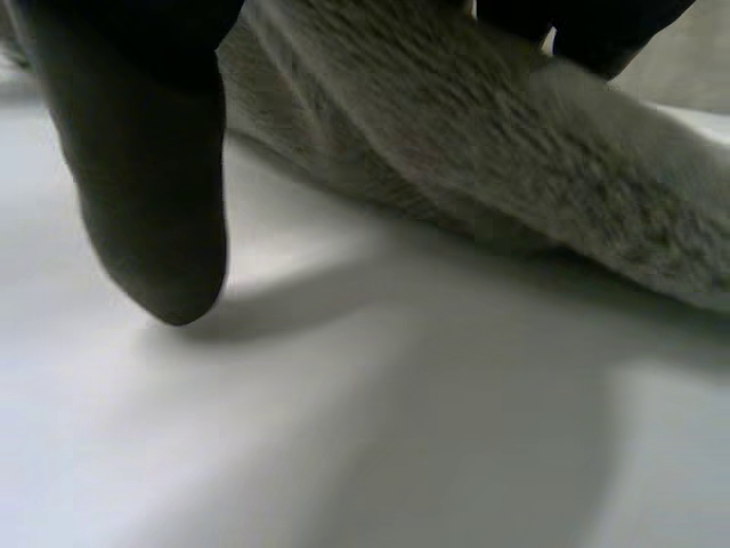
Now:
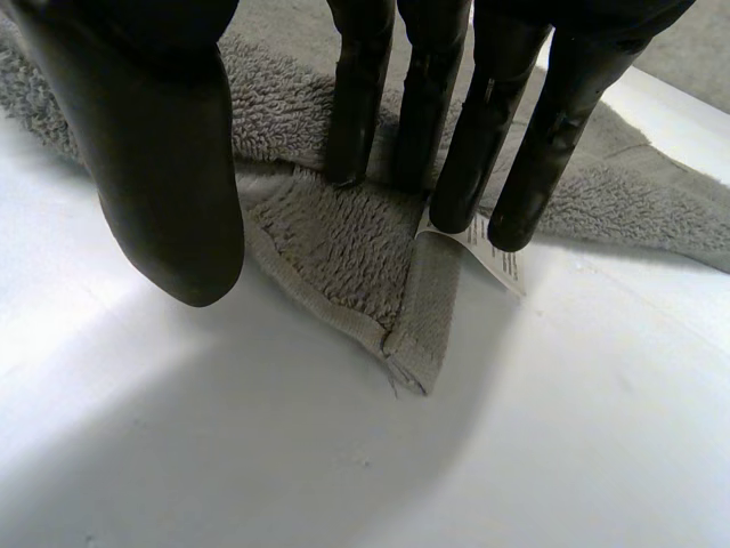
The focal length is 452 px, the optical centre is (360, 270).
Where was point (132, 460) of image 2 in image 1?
out of view
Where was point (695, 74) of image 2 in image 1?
out of view
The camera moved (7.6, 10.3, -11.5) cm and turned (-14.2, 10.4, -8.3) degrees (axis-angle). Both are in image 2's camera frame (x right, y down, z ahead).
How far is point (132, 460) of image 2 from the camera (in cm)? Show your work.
Match in image 1: out of view, so can't triangulate
Estimated depth ~ 8.8 cm
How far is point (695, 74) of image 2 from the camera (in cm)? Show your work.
Match in image 1: out of view, so can't triangulate
Estimated depth ~ 56.2 cm
